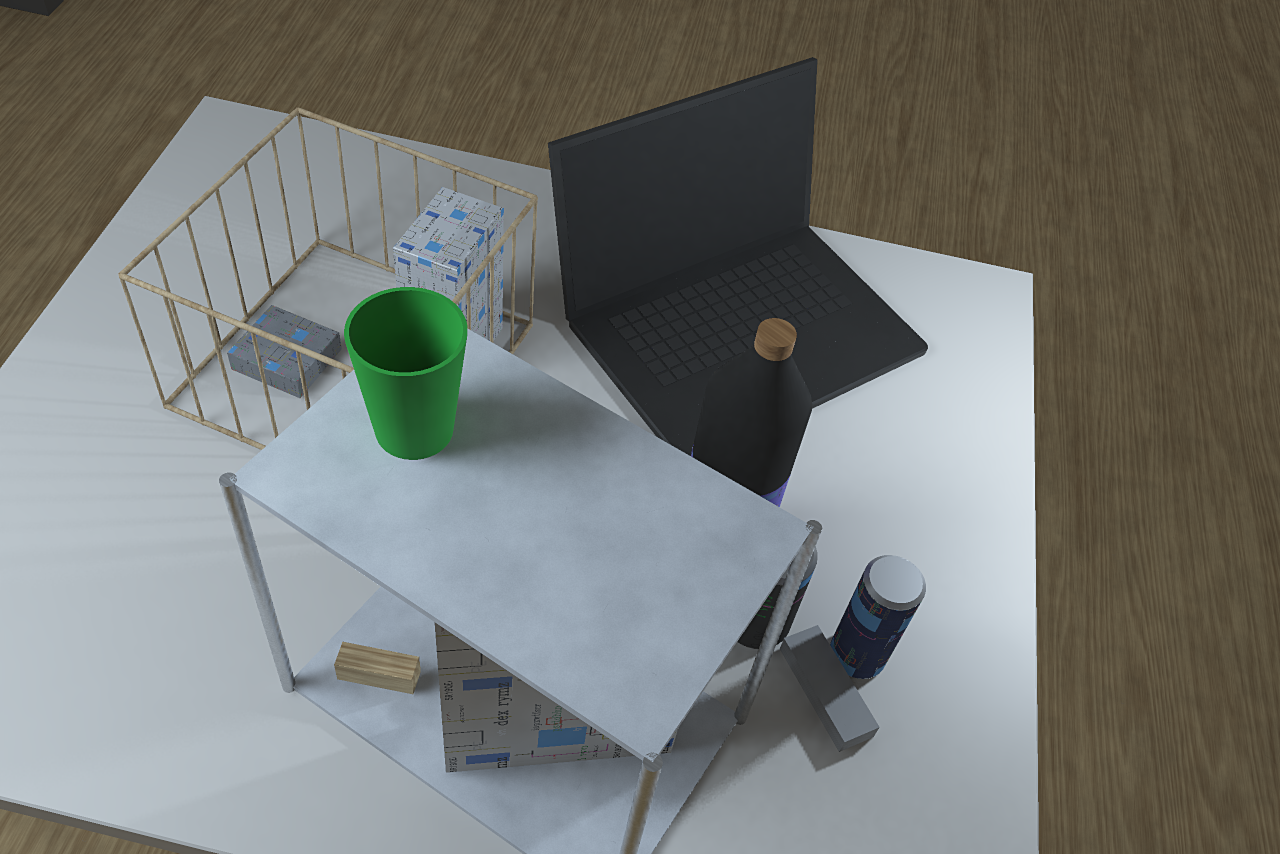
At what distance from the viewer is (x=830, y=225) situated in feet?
9.282

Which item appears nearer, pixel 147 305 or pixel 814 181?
pixel 147 305

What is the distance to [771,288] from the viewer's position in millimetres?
1355

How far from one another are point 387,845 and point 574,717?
18.4 cm

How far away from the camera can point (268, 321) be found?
122.8cm

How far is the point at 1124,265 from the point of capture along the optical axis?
2845 millimetres

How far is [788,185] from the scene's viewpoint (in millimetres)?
1376

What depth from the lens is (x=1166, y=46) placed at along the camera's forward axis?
11.419ft

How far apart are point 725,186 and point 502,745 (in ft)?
2.232

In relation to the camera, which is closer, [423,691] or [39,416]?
[423,691]

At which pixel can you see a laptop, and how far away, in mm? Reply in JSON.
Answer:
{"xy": [710, 250], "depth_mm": 1358}

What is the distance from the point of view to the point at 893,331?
1332mm

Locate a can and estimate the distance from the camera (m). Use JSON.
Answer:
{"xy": [878, 615], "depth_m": 0.979}

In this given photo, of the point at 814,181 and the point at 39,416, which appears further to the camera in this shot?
the point at 814,181

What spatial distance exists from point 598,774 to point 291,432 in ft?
1.294

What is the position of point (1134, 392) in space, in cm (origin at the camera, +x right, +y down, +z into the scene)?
(108.7, -7.6, 258.4)

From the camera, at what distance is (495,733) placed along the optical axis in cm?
92.1

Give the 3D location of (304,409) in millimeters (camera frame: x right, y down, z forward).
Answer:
(-341, -18, 1196)

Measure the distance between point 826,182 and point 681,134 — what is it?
5.773ft
